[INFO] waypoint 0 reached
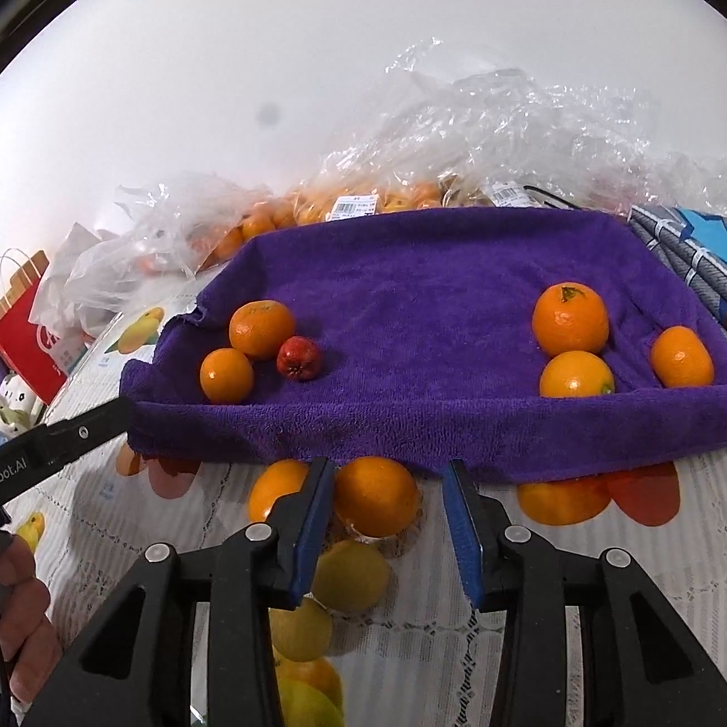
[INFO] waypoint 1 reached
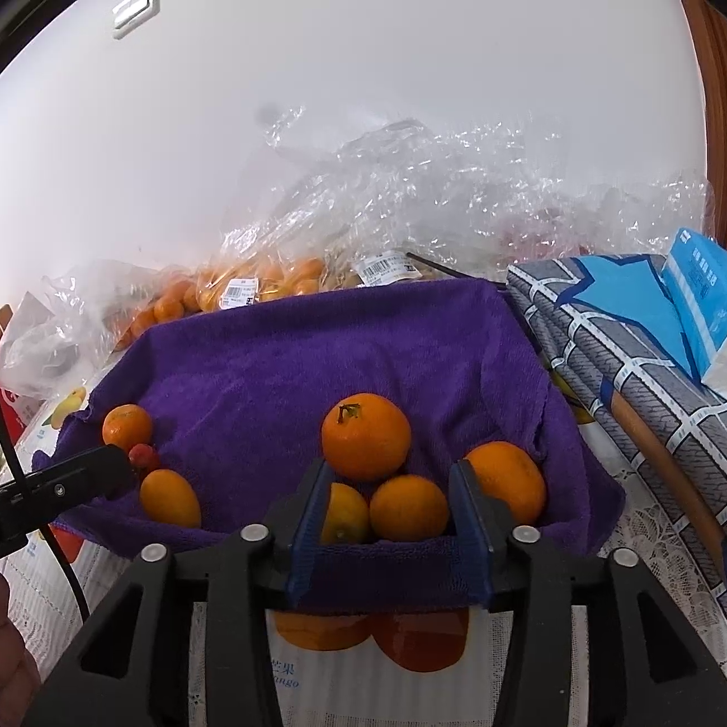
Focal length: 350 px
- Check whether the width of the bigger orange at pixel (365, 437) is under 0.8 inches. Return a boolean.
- False
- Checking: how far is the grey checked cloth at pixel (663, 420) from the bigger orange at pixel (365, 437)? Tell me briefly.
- Estimated: 5.4 inches.
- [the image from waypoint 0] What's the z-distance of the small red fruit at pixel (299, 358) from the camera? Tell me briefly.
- Somewhere near 7.0 inches.
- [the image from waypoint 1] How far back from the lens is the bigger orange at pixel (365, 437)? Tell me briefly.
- The depth is 5.9 inches.
